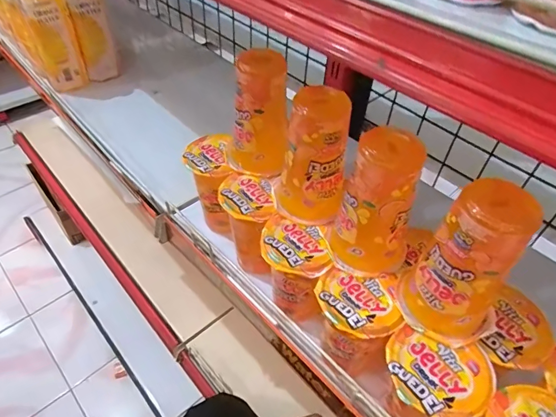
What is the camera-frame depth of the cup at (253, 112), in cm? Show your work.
Edge pixels: (266, 48), (254, 175)
Actual span parallel to the image plane ≈ 12.2 cm
Span in pixels = √((266 − 254)² + (175 − 48)²) = 128 px
Focal length ≈ 390 px
Distance from the camera = focal length × actual span / span in pixels = 390 × 12.2 / 128 = 37.2 cm
